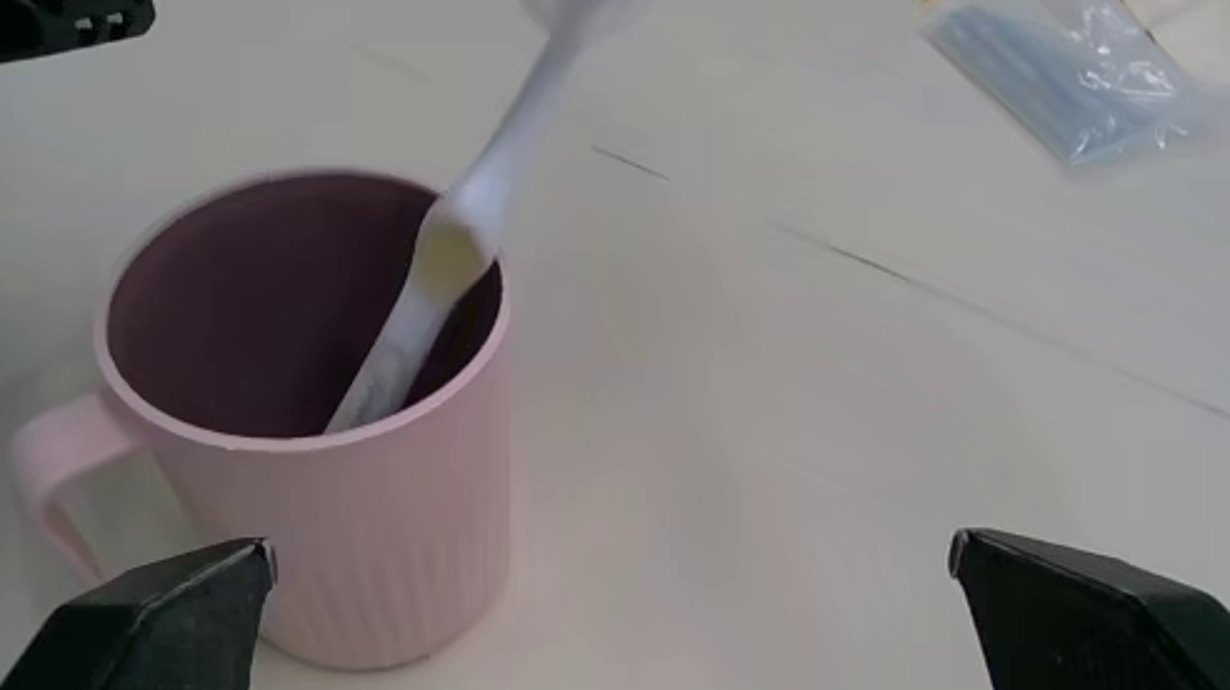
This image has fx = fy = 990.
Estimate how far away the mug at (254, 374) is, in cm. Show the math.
Actual span ≈ 9.1 cm
Endpoints: (104, 307), (508, 488)
Apparent span = √((508 − 104)² + (488 − 307)²) = 443 px
Distance = focal length × actual span / apparent span = 990 × 9.1 / 443 = 20.3 cm
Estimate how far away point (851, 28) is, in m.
0.456
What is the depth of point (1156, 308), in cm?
34.3
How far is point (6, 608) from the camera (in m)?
0.264
